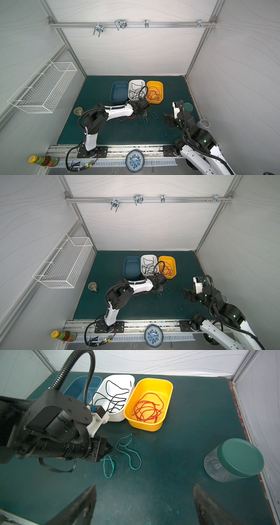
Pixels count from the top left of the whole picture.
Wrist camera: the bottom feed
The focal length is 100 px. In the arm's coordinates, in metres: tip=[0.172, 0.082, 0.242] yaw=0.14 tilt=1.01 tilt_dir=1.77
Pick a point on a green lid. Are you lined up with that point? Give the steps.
Green lid: at (236, 459)
Going straight down, the gripper lands at: (151, 495)
Error right in the image ≈ 0.191 m
Error up in the image ≈ 0.060 m
Image right, in the arm's axes = (cos(yaw), sin(yaw)) = (cos(0.14), sin(0.14)) = (0.990, 0.140)
Image up, in the arm's axes = (-sin(yaw), cos(yaw)) = (-0.140, 0.990)
Move = error right × image right + error up × image up = 0.191 × (0.990, 0.140) + 0.060 × (-0.140, 0.990) = (0.181, 0.086) m
Goal = tip + move = (0.172, 0.082) + (0.181, 0.086) = (0.353, 0.168) m
Length of the move = √(0.181² + 0.086²) = 0.200 m
Lined up (within 0.02 m)? 0.200 ≥ 0.02, so no
